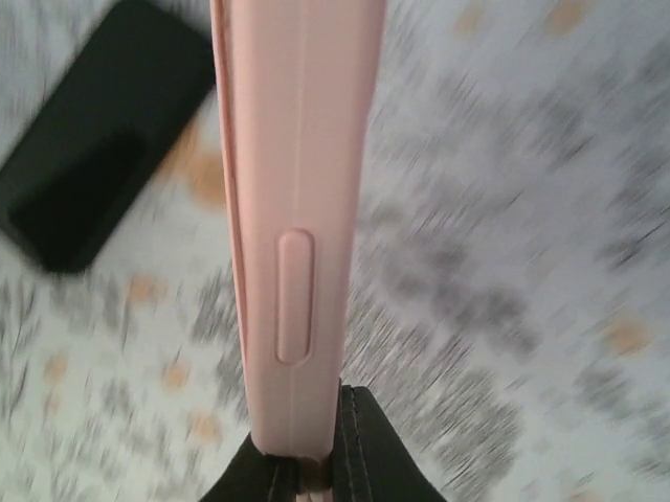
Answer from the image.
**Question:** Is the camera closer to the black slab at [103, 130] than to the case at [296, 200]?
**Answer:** no

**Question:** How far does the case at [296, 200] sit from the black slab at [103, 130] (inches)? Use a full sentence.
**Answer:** A string stretched from the black slab at [103, 130] to the case at [296, 200] would measure 8.2 in.

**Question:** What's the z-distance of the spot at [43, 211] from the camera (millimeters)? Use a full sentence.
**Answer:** The camera is separated from the spot at [43, 211] by 220 mm.

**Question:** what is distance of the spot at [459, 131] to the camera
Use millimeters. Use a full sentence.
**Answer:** From the viewpoint of this photo, the spot at [459, 131] is 192 mm away.

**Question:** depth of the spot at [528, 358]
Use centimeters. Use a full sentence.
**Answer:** From where the picture was taken, the spot at [528, 358] is about 17.8 cm away.

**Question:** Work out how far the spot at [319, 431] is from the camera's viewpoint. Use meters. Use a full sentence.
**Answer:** Relative to the camera, the spot at [319, 431] sits at a depth of 0.065 m.

